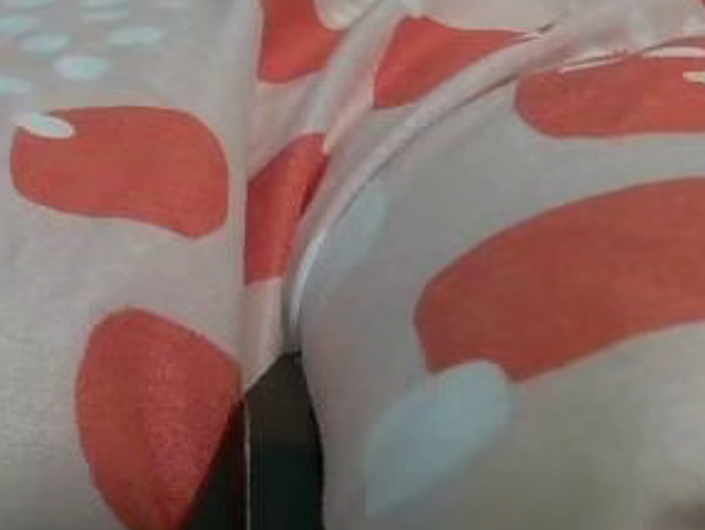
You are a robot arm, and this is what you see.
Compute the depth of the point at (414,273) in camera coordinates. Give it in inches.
3in.
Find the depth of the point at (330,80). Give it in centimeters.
12cm.
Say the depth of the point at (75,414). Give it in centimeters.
8cm.
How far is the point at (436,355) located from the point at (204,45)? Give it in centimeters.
7cm.
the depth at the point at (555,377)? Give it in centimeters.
6cm.
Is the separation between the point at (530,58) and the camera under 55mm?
No.
